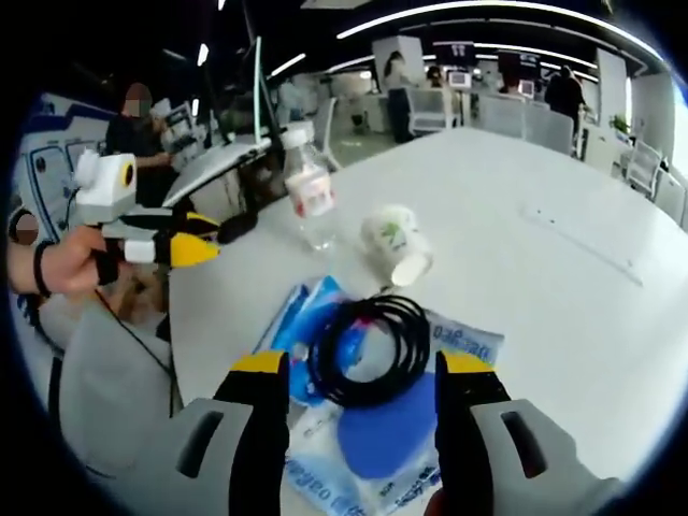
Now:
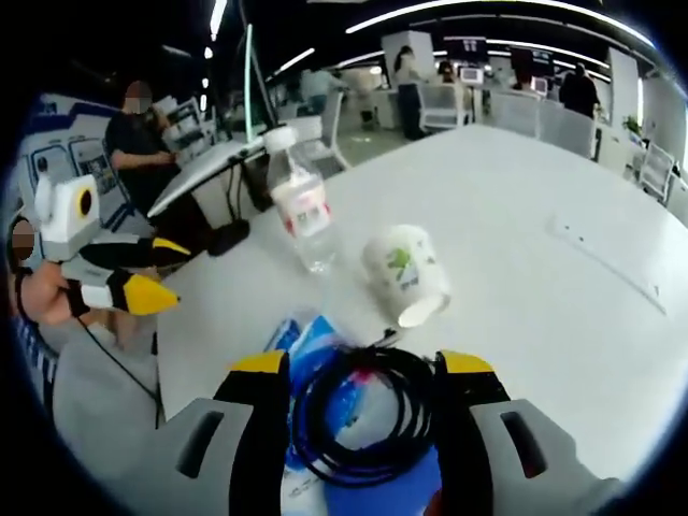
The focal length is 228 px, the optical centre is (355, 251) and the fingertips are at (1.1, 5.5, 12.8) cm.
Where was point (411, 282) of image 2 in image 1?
[400, 245]
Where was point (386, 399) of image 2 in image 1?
[385, 340]
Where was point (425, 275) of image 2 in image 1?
[411, 240]
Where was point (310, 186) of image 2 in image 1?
[318, 176]
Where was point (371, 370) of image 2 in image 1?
[371, 318]
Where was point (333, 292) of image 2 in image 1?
[336, 263]
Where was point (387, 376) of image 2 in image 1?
[386, 322]
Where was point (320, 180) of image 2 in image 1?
[326, 171]
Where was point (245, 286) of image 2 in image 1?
[257, 265]
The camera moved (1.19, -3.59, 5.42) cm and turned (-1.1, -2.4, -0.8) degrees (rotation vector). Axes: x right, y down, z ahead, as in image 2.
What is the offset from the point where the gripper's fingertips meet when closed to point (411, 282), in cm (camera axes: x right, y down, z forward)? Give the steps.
Same point in image 1: (400, 245)
Lens distortion: small
Corrected for the turn = (400, 245) rotated by (1.1, 2.4, 0.8) degrees = (410, 241)
Parallax in y = 241 - 282 = -41 px
Pixels from centre = 241 - 251 = -10 px
Depth = (focal length * move down - pixels from centre * move ahead) / parallax = (228 * (-3.59) - (-10) * 5.42) / (-41) = (-818.52 - (-54.2)) / (-41) = -764.32 / (-41) = 18.6 cm
Right of the camera = (x - centre x) * depth / focal length = (411 - 355) * 18.6 / 228 = 4.6 cm
Down from the camera = (y - centre y) * depth / focal length = (282 - 251) * 18.6 / 228 = 2.5 cm
Offset = (right, down, depth) - fingertips = (4.6, 2.5, 18.6) - (1.1, 5.5, 12.8) = (3.5, -3.0, 5.8) cm
Between the fingers? no
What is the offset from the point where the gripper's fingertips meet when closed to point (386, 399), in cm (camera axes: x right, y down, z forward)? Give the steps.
Same point in image 1: (385, 340)
Lens distortion: too large to triangulate
Estimated depth: about 15.4 cm
Right of the camera: about 2.5 cm
Down from the camera: about 11.9 cm
Offset = (right, down, depth) - fingertips = (2.5, 11.9, 15.4) - (1.1, 5.5, 12.8) = (1.4, 6.4, 2.6) cm
Between the fingers? no
